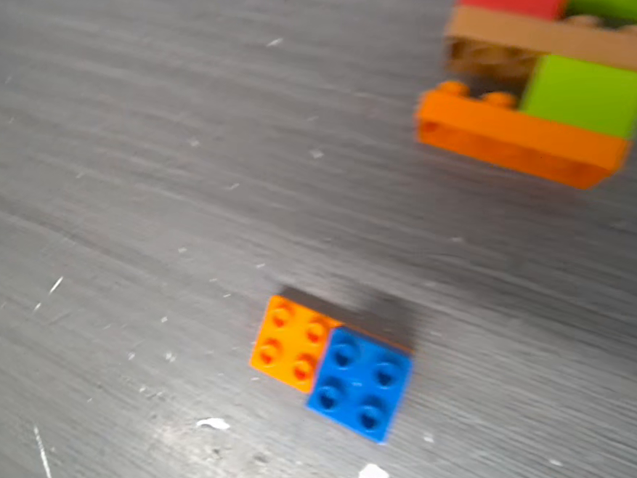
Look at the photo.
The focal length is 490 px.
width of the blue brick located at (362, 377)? 1.2 inches.
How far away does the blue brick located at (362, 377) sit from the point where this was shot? 7.2 inches.
